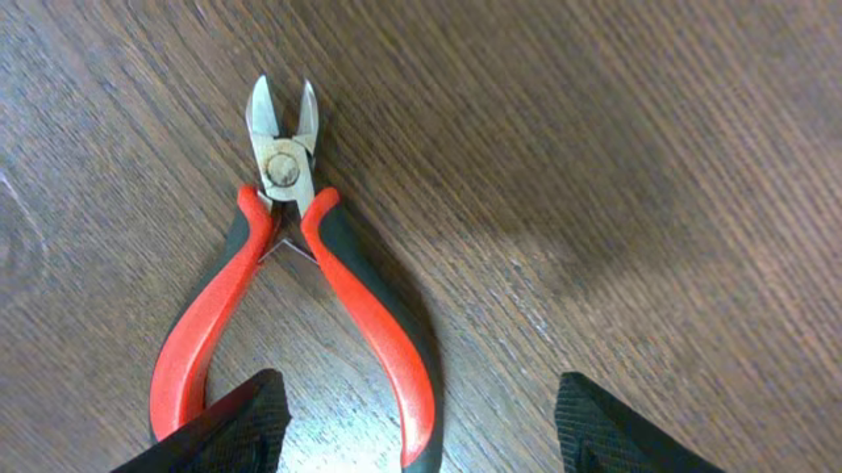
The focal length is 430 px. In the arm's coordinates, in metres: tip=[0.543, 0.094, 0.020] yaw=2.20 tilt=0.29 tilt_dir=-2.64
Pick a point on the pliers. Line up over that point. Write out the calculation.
Pliers: pixel (387, 323)
Spot straight below the gripper: (414, 365)
Offset right in the image ≈ -0.007 m
Offset up in the image ≈ 0.010 m
Image right, in the arm's axes = (cos(yaw), sin(yaw)) = (cos(2.20), sin(2.20)) = (-0.589, 0.808)
Image up, in the arm's axes = (-sin(yaw), cos(yaw)) = (-0.808, -0.589)
Move = offset right · image right + offset up · image up = -0.007 · (-0.589, 0.808) + 0.010 · (-0.808, -0.589) = (-0.004, -0.012) m
Target = tip + move = (0.543, 0.094) + (-0.004, -0.012) = (0.539, 0.082) m
Distance to move = √((-0.004)² + (-0.012)²) = 0.013 m
Lined up before moving (within 0.02 m)? 0.013 < 0.02, so yes
